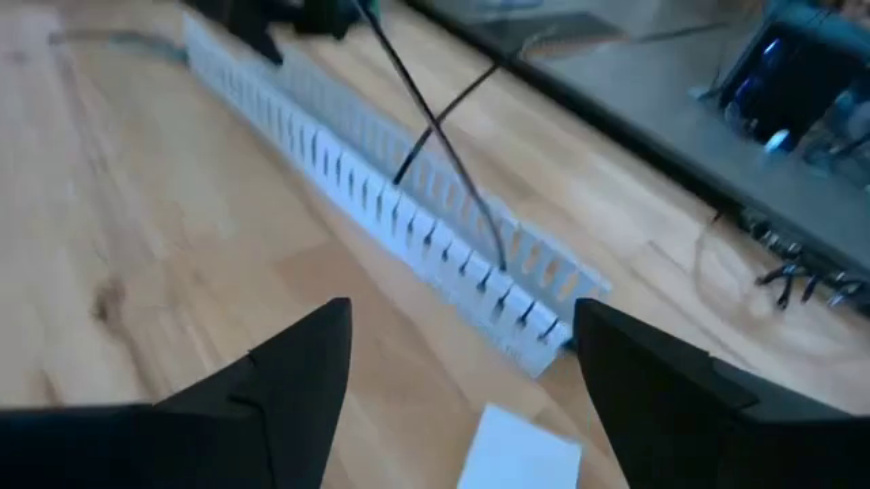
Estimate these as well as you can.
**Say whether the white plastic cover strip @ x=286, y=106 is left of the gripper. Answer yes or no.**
yes

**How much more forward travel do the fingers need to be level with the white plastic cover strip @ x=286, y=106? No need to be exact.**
25 centimeters

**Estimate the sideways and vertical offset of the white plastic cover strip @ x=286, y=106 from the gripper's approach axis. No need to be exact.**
left 12 centimeters, then up 4 centimeters

